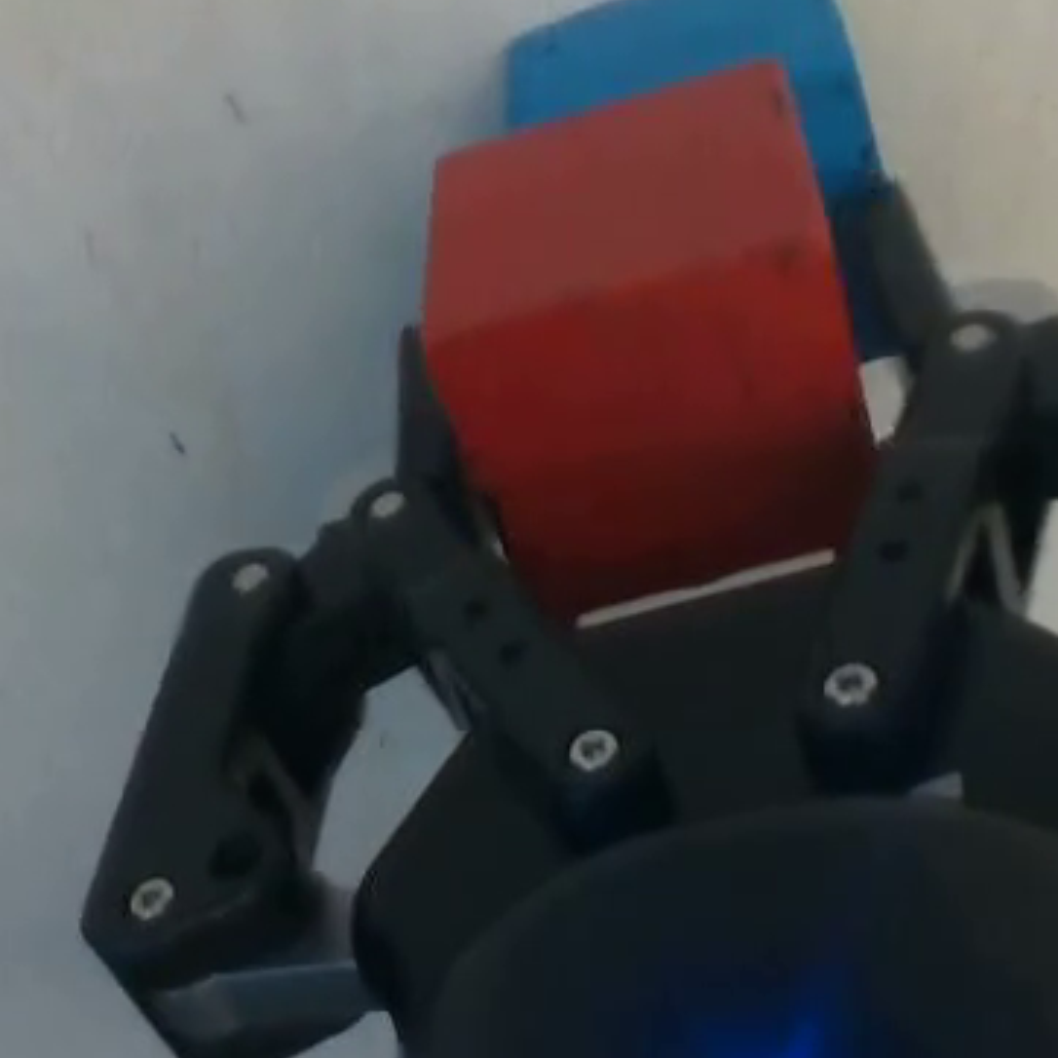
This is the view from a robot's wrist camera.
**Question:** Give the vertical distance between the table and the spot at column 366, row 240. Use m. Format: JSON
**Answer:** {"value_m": 0.000}

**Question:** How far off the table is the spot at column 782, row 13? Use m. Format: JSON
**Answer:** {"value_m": 0.031}

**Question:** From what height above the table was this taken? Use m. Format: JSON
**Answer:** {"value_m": 0.282}

